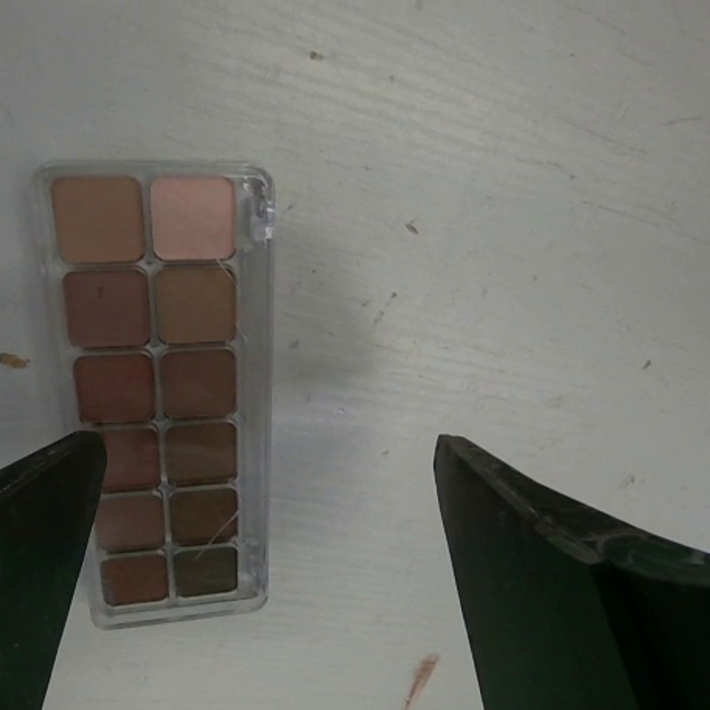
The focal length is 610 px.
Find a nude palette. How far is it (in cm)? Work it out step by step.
Location: (153, 396)
Edges: (60, 397), (269, 381)
Apparent span = √((269 - 60)² + (397 - 381)²) = 210 px
True span ≈ 5.5 cm
Depth = focal length × true span / apparent span = 610 × 5.5 / 210 = 16.0 cm
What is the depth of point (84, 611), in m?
0.190
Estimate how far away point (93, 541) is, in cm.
17.5
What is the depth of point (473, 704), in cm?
24.8
